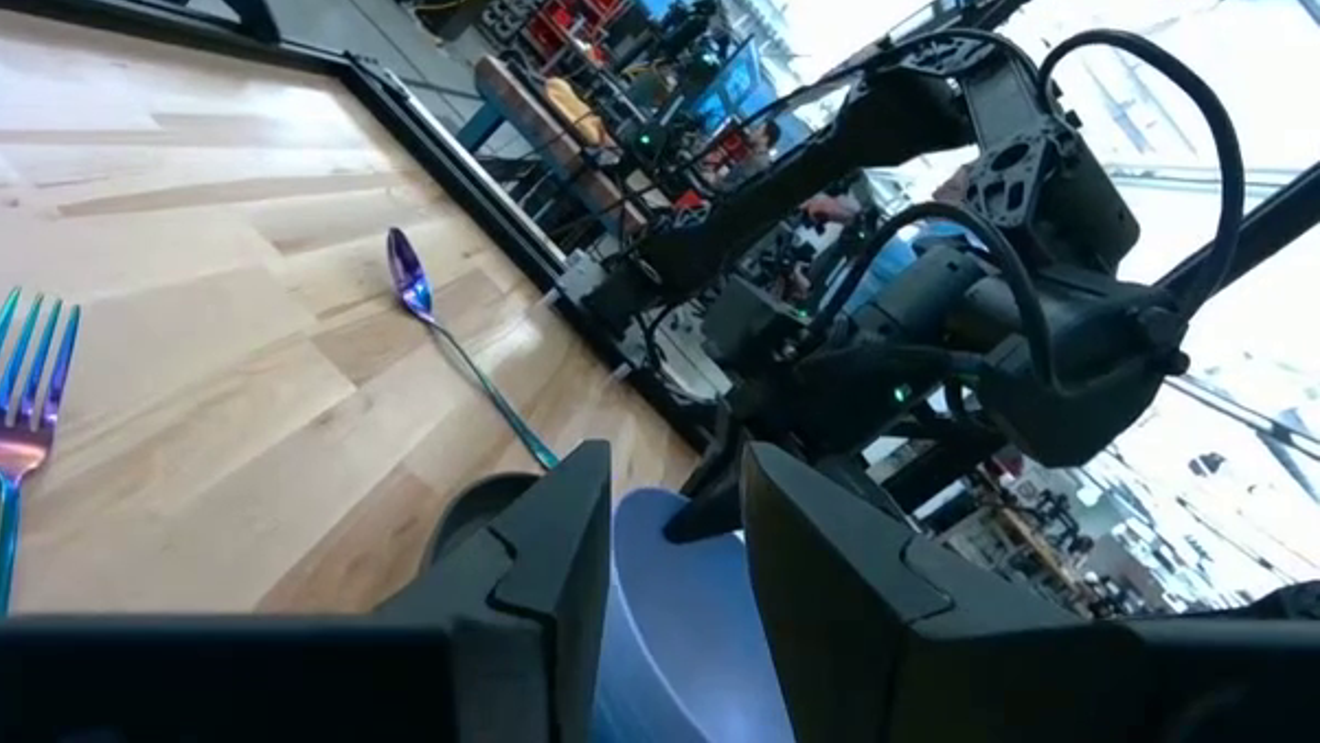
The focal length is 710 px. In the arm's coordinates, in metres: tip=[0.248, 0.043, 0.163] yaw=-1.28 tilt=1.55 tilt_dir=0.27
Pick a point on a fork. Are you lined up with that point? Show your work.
Fork: pixel (7, 437)
Going straight down, the gripper lands: below the picture
Offset right in the picture ≈ -0.111 m
Offset up in the picture ≈ 0.106 m
Picture right, in the arm's axes = (cos(yaw), sin(yaw)) = (cos(-1.28), sin(-1.28)) = (0.287, -0.958)
Picture up, in the arm's axes = (-sin(yaw), cos(yaw)) = (0.958, 0.287)
Move = offset right · picture right + offset up · picture up = -0.111 · (0.287, -0.958) + 0.106 · (0.958, 0.287) = (0.070, 0.137) m
Goal = tip + move = (0.248, 0.043) + (0.070, 0.137) = (0.318, 0.180) m
Distance to move = √(0.070² + 0.137²) = 0.154 m
Lined up (within 0.02 m)? 0.154 ≥ 0.02, so no
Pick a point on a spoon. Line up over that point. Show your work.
Spoon: pixel (406, 270)
Going straight down, the gripper lands: below the picture
Offset right in the picture ≈ -0.065 m
Offset up in the picture ≈ 0.401 m
Picture right, in the arm's axes = (cos(yaw), sin(yaw)) = (cos(-1.28), sin(-1.28)) = (0.287, -0.958)
Picture up, in the arm's axes = (-sin(yaw), cos(yaw)) = (0.958, 0.287)
Move = offset right · picture right + offset up · picture up = -0.065 · (0.287, -0.958) + 0.401 · (0.958, 0.287) = (0.366, 0.177) m
Goal = tip + move = (0.248, 0.043) + (0.366, 0.177) = (0.614, 0.220) m
Distance to move = √(0.366² + 0.177²) = 0.407 m
Lined up to begin with (within 0.02 m)? 0.407 ≥ 0.02, so no
